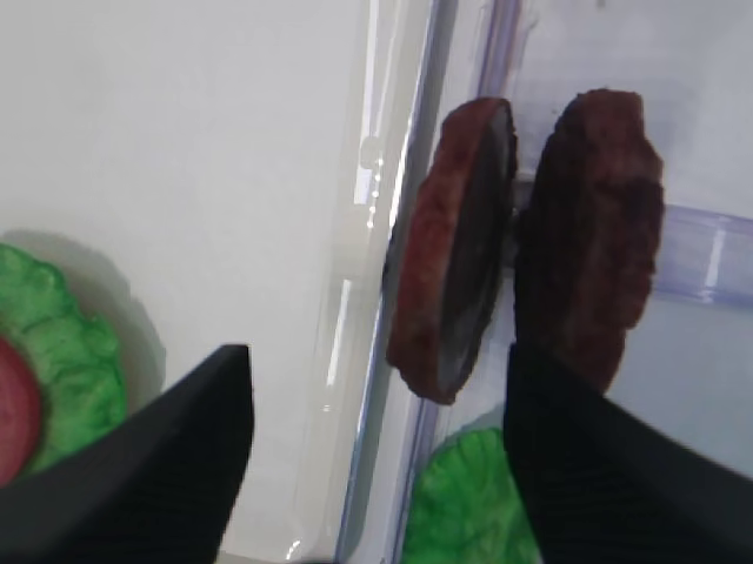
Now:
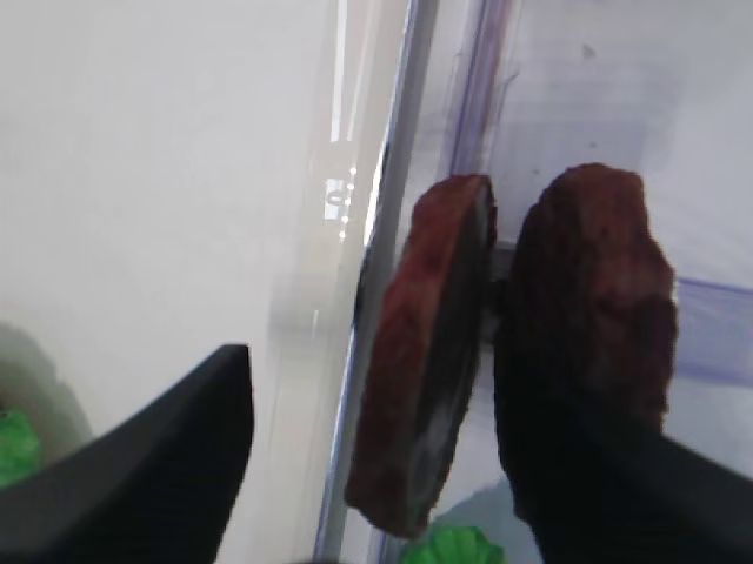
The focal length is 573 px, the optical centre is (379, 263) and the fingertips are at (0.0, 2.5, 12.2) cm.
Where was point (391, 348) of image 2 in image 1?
[424, 227]
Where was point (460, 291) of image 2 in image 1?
[483, 194]
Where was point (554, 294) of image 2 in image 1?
[564, 200]
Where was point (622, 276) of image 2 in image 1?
[617, 163]
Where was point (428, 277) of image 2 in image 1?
[456, 170]
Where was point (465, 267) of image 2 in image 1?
[487, 172]
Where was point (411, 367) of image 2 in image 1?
[440, 242]
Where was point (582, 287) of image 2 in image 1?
[585, 182]
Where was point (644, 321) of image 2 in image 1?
[634, 199]
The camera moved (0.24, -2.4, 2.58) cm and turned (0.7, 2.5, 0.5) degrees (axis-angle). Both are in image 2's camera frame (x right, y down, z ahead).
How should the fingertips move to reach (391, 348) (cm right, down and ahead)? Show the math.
In image 1: (424, 227)
Lens distortion: small
Corrected for the turn = (424, 227) rotated by (-0.7, -2.5, -0.5) degrees = (399, 234)
Disparity in y = 234 - 348 = -114 px
Pixels from centre = 234 - 263 = -29 px
Depth = (focal length * move down - pixels from centre * move ahead) / disparity = (573 * (-2.4) - (-29) * 2.58) / (-114) = (-1375.2 - (-74.82)) / (-114) = -1300.38 / (-114) = 11.4 cm
Right of the camera = (x - centre x) * depth / focal length = (391 - 379) * 11.4 / 573 = 0.2 cm
Down from the camera = (y - centre y) * depth / focal length = (348 - 263) * 11.4 / 573 = 1.7 cm
Offset = (right, down, depth) - fingertips = (0.2, 1.7, 11.4) - (0.0, 2.5, 12.2) = (0.2, -0.8, -0.8) cm
Between the fingers? maybe
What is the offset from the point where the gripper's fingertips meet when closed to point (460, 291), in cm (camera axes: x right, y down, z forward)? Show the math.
In image 1: (483, 194)
Lens distortion: small
Corrected for the turn = (483, 194) rotated by (-0.7, -2.5, -0.5) degrees = (457, 201)
Disparity in y = 201 - 291 = -90 px
Pixels from centre = 201 - 263 = -62 px
Depth = (focal length * move down - pixels from centre * move ahead) / disparity = (573 * (-2.4) - (-62) * 2.58) / (-90) = (-1375.2 - (-159.96)) / (-90) = -1215.24 / (-90) = 13.5 cm
Right of the camera = (x - centre x) * depth / focal length = (460 - 379) * 13.5 / 573 = 1.9 cm
Down from the camera = (y - centre y) * depth / focal length = (291 - 263) * 13.5 / 573 = 0.7 cm
Offset = (right, down, depth) - fingertips = (1.9, 0.7, 13.5) - (0.0, 2.5, 12.2) = (1.9, -1.8, 1.3) cm
Between the fingers? no
